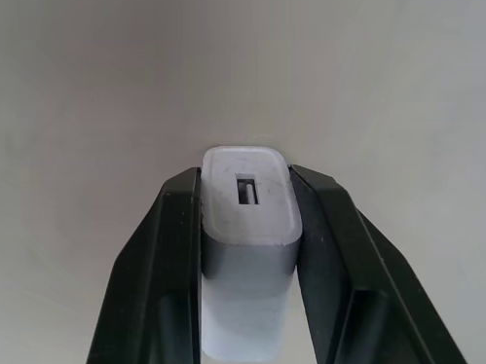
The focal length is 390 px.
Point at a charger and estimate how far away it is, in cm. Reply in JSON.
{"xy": [249, 246], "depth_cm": 7.8}
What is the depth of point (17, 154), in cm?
11.2
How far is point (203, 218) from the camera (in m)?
0.08
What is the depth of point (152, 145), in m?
0.11
